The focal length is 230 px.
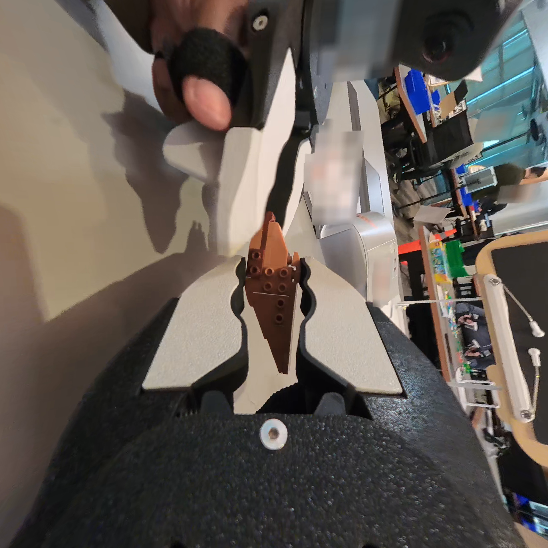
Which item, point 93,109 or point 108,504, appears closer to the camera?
point 108,504

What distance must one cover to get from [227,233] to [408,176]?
4.380 metres

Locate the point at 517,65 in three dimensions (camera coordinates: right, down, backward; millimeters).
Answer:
(4951, -4232, -4667)

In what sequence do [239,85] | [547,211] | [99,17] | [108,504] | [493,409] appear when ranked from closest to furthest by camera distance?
[108,504] → [239,85] → [99,17] → [493,409] → [547,211]

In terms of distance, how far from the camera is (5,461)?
0.102 meters

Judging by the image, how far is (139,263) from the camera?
0.154 meters

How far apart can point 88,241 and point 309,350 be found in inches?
5.64

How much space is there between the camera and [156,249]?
0.534ft

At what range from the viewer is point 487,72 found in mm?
4845

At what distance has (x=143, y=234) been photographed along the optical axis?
0.159 m

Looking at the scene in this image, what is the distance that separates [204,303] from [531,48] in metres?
8.150

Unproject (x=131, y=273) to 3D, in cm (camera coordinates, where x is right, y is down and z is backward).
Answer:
(-9.3, -0.1, -14.9)

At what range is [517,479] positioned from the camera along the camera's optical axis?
73.87 inches

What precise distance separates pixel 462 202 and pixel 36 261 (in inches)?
176.17

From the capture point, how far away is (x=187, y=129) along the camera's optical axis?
0.116 m

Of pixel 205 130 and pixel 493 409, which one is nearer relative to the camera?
pixel 205 130

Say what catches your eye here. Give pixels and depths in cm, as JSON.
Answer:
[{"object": "brown lego assembly", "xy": [271, 296], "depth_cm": 12.5}]

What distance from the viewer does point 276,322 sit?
125 millimetres
